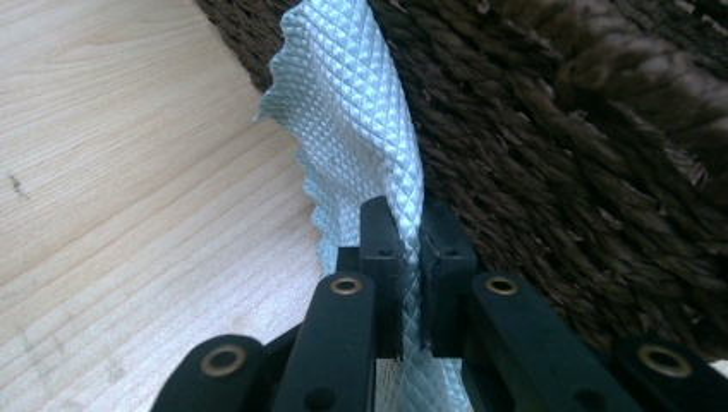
the sheet at (361, 103) camera depth: 9.6 cm
closer: the point at (160, 232) or the point at (440, 344): the point at (440, 344)
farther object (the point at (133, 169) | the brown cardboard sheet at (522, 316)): not visible
Euclidean the point at (466, 318)–the point at (368, 284): 2.3 cm
